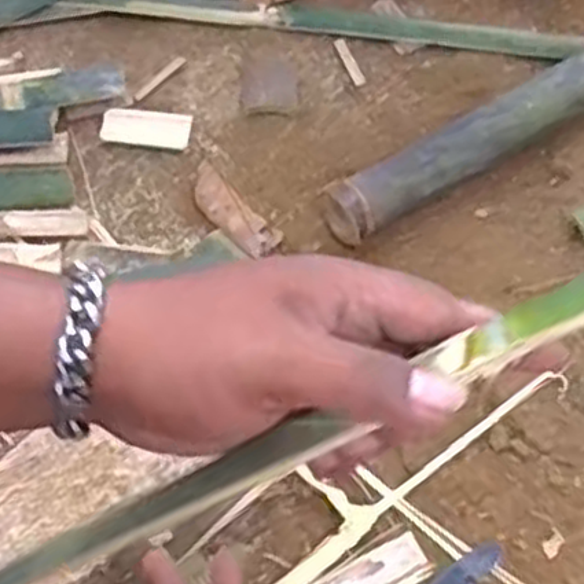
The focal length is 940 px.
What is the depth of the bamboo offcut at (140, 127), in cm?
85.5
